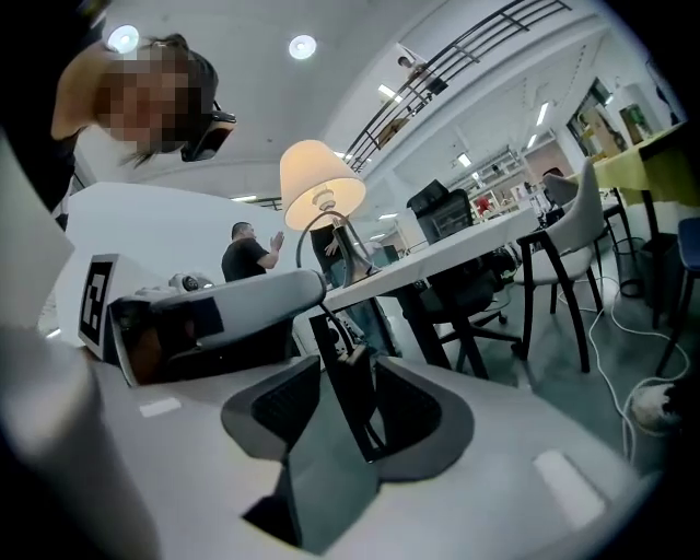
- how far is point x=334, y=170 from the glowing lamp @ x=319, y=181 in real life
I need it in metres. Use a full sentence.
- Between the glowing lamp @ x=319, y=181 and point x=334, y=170, the distance is 0.04 meters.
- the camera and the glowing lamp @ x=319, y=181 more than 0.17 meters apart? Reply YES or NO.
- YES
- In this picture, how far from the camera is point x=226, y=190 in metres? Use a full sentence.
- The z-distance from the camera to point x=226, y=190 is 4.65 meters.
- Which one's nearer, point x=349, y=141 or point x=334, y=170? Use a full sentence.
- The nearer to the camera, of point x=349, y=141 and point x=334, y=170, is point x=334, y=170.
